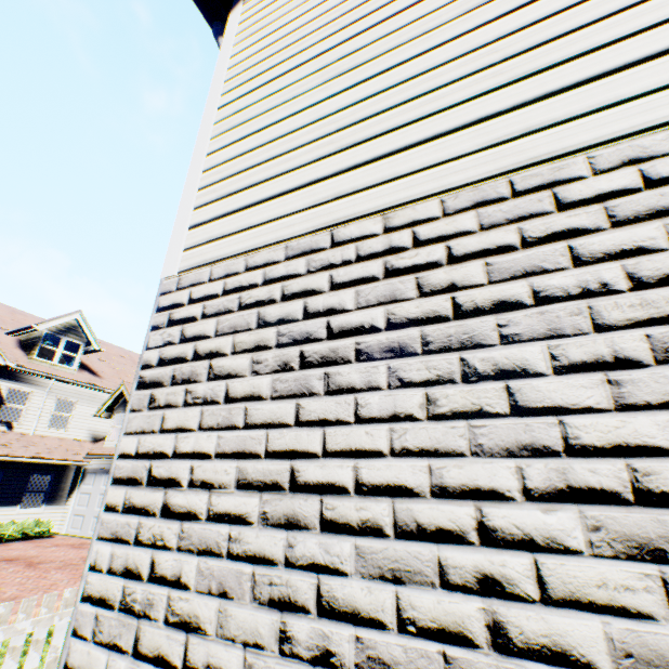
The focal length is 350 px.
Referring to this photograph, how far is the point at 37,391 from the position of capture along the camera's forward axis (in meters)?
16.3

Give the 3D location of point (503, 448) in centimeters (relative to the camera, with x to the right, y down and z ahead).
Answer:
(51, 34, 103)

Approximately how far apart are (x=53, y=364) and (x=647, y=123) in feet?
72.6

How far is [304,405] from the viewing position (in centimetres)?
138

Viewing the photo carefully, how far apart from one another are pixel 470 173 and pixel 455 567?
1.44 metres

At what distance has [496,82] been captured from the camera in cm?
159

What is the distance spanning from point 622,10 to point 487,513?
204cm

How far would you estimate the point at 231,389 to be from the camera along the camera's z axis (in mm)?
1578

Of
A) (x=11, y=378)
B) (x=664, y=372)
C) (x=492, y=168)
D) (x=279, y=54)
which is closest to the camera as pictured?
(x=664, y=372)

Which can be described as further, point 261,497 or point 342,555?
point 261,497

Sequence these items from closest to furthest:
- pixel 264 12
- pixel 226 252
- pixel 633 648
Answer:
pixel 633 648, pixel 226 252, pixel 264 12

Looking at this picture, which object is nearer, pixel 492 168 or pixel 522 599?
pixel 522 599

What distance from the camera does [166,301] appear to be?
205cm

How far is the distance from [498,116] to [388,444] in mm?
1459

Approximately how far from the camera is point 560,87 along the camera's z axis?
4.70 feet

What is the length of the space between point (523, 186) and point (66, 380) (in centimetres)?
2123

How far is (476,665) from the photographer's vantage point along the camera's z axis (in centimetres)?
88

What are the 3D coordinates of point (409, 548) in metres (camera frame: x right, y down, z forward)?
(0.23, 0.64, 1.04)

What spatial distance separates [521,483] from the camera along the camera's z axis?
0.98 m

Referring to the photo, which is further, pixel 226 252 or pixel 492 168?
pixel 226 252

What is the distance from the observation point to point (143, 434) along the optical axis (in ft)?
5.62

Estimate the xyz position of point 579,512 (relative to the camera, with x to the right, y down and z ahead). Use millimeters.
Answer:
(642, 467, 904)

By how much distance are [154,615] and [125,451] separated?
28.7 inches
